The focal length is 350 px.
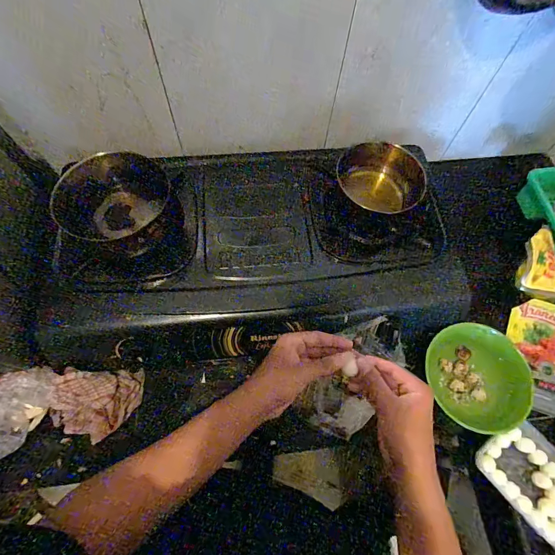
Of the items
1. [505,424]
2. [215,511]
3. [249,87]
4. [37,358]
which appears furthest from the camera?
[249,87]

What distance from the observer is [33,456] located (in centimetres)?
54.9

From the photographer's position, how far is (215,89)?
62.7 centimetres

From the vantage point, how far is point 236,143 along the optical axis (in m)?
0.711

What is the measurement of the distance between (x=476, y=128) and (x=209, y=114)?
1.902 feet

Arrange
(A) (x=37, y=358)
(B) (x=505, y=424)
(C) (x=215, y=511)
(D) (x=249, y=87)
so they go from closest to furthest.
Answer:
(C) (x=215, y=511)
(A) (x=37, y=358)
(B) (x=505, y=424)
(D) (x=249, y=87)

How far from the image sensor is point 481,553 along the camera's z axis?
0.627 metres

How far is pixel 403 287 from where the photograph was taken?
1.957 ft

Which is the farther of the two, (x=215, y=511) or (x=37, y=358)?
(x=37, y=358)

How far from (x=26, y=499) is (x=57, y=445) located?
0.079 m

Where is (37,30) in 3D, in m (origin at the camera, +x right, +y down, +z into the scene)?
(-0.265, -0.273, 0.388)

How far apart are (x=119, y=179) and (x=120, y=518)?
0.448 m

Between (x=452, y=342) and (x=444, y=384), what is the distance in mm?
75

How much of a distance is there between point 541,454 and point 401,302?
335 millimetres

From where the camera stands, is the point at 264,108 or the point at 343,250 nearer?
the point at 343,250

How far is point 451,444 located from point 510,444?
0.506 feet

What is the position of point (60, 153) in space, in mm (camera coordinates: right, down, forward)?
(-301, -172, 486)

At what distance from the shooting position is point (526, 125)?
0.774 meters

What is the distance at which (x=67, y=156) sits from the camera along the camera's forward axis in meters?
0.499

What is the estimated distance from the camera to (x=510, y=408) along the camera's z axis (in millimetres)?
580

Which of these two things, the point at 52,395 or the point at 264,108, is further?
the point at 264,108

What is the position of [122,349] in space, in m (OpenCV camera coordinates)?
(-0.251, 0.116, 0.567)

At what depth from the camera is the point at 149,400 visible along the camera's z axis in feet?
1.968
